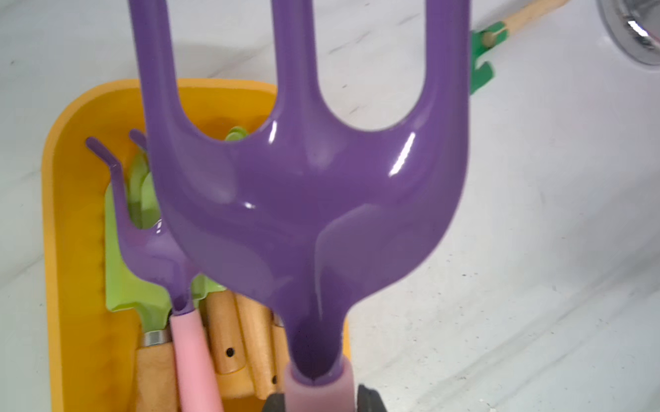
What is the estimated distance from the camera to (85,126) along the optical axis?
0.196 meters

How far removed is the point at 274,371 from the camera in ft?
0.759

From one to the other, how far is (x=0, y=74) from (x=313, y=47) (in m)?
0.272

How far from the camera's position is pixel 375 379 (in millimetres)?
281

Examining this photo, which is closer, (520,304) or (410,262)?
(410,262)

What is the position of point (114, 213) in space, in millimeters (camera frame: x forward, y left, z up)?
(219, 145, -5)

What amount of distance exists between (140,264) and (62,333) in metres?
0.052

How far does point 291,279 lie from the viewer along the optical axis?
0.269 feet

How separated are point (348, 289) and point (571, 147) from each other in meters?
0.379

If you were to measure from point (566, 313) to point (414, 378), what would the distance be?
17.6 cm

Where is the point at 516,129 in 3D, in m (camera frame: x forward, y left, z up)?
(0.343, -0.185, 0.071)

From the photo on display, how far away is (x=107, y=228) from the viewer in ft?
0.717

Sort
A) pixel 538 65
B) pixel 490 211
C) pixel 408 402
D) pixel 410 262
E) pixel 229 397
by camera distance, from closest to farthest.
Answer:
pixel 410 262, pixel 229 397, pixel 408 402, pixel 490 211, pixel 538 65

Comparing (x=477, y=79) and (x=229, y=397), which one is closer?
(x=229, y=397)

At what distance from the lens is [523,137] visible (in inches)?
13.57

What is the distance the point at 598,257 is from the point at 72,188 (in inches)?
18.56

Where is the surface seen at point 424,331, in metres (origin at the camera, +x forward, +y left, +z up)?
(0.297, -0.083, -0.105)

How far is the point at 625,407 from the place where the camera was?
1.165 ft

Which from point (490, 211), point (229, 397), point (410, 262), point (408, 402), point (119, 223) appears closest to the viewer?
point (410, 262)

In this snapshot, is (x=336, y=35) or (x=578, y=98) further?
(x=578, y=98)

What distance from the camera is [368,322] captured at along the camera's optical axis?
284mm

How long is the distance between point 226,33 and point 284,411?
0.270 m

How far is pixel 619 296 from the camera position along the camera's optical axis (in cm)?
36.4
